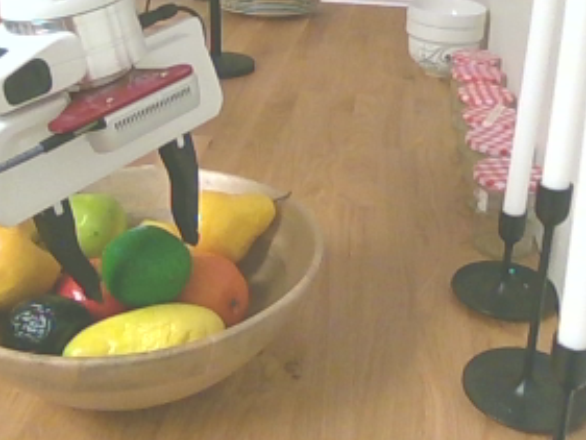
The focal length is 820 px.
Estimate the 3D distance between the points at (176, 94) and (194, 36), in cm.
4.6
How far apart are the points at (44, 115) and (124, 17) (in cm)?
8.2
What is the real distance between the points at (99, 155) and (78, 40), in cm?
9.3
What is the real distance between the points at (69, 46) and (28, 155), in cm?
7.9
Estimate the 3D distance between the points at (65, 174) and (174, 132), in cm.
9.1
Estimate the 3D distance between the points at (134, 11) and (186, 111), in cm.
9.9
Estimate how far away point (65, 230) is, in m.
0.572
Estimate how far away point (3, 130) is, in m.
0.511
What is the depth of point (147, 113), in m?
0.596
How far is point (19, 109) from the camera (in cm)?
51.4
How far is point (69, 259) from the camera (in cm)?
58.2
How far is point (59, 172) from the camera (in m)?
0.552
